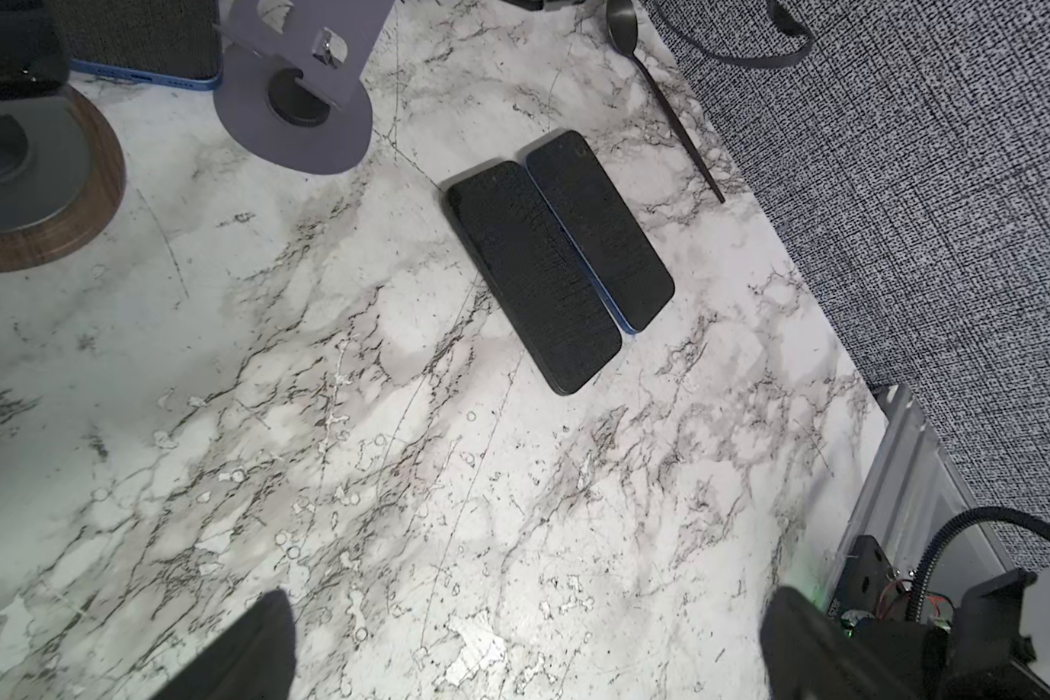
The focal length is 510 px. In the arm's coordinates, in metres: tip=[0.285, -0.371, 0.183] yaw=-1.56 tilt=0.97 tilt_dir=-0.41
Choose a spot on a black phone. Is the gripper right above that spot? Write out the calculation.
Black phone: pixel (629, 275)
Spot straight below the gripper: (322, 581)
Error right in the image ≈ 0.192 m
Error up in the image ≈ 0.191 m
Image right, in the arm's axes = (cos(yaw), sin(yaw)) = (cos(-1.56), sin(-1.56)) = (0.011, -1.000)
Image up, in the arm's axes = (-sin(yaw), cos(yaw)) = (1.000, 0.011)
Move = error right · image right + error up · image up = 0.192 · (0.011, -1.000) + 0.191 · (1.000, 0.011) = (0.193, -0.190) m
Goal = tip + move = (0.285, -0.371) + (0.193, -0.190) = (0.478, -0.561) m
Distance to move = √(0.193² + (-0.190)²) = 0.271 m
Lined up (within 0.02 m)? 0.271 ≥ 0.02, so no
